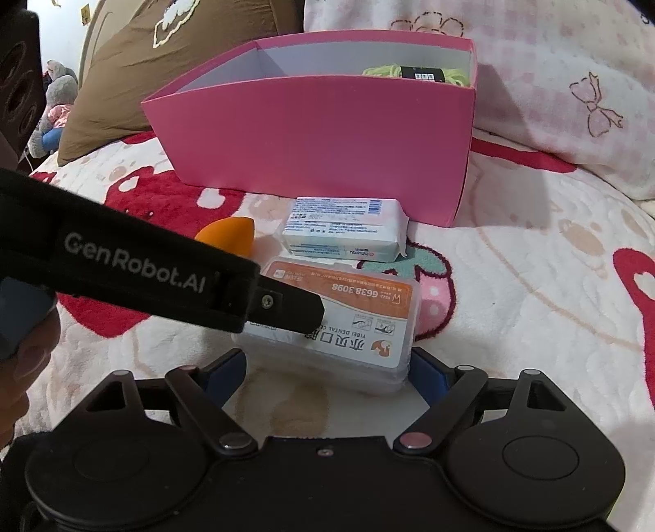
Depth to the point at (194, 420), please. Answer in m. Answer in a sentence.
In camera coordinates, the point at (194, 420) has a depth of 0.062 m.
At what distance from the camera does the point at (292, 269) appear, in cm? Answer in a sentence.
The distance between the lens and the point at (292, 269) is 15.0 cm.
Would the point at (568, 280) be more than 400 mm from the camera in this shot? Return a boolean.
False
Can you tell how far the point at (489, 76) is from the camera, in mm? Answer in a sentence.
From the viewpoint of this photo, the point at (489, 76) is 248 mm away.
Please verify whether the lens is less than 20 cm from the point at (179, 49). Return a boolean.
False
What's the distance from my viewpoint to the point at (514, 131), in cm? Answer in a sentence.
From the lens, the point at (514, 131) is about 26.6 cm away.
